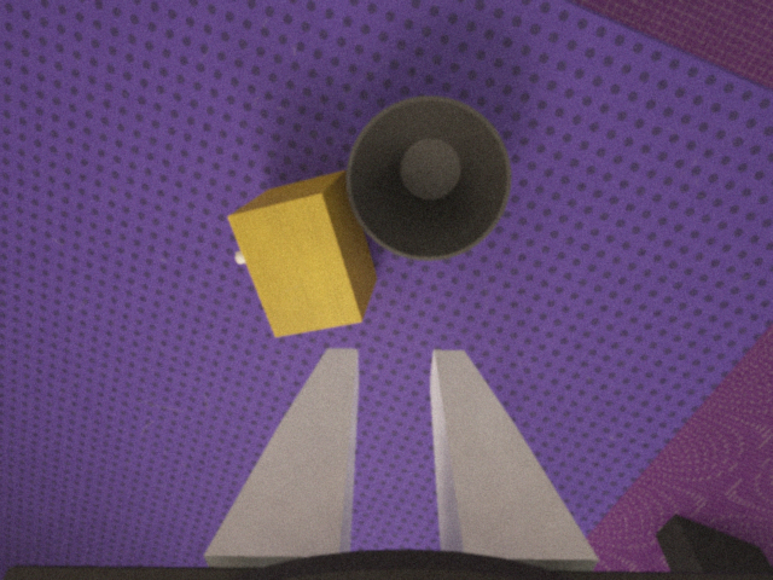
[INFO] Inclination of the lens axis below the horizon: 64°
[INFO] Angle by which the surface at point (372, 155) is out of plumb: 31°
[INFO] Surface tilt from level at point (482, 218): 60°
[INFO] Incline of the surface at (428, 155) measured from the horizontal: 0°
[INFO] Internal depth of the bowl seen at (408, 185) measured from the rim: 4.3 cm
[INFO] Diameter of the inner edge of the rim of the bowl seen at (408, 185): 9.0 cm
